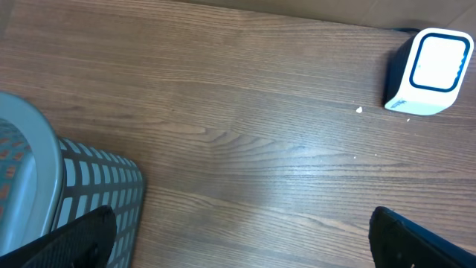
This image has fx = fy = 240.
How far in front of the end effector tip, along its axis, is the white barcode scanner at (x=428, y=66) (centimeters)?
31.8 cm.
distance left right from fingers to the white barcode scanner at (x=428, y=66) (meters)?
0.301 m to the right.
